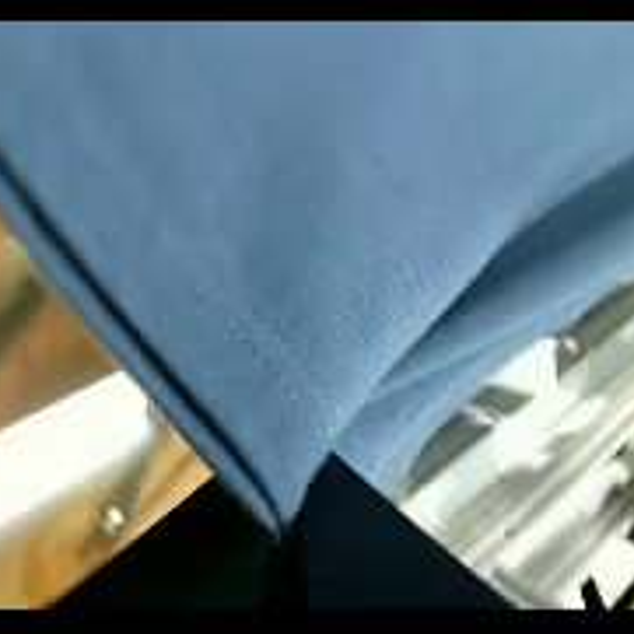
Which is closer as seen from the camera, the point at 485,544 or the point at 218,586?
the point at 218,586

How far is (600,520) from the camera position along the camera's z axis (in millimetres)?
707

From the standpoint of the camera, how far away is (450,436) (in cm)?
45.2

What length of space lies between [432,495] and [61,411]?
26.0 centimetres

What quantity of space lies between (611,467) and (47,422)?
1.635ft

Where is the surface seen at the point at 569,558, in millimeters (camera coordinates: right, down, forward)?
(202, 195, 682)

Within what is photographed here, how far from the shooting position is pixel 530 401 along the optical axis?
505 millimetres

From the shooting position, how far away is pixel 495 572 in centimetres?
56.4

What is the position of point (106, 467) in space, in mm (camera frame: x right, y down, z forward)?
(-69, 50, 274)

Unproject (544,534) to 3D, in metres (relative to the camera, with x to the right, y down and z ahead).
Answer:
(0.162, 0.155, 0.604)

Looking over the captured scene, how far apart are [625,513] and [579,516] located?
0.101 metres

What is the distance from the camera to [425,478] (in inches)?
17.60

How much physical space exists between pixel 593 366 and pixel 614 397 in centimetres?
6.1

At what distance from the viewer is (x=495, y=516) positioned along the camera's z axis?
53.2cm

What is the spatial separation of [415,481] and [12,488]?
0.240 meters

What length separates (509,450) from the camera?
510mm

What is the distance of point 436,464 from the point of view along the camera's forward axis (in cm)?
45.1

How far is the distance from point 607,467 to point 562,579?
0.118 m

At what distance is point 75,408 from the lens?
0.838 ft
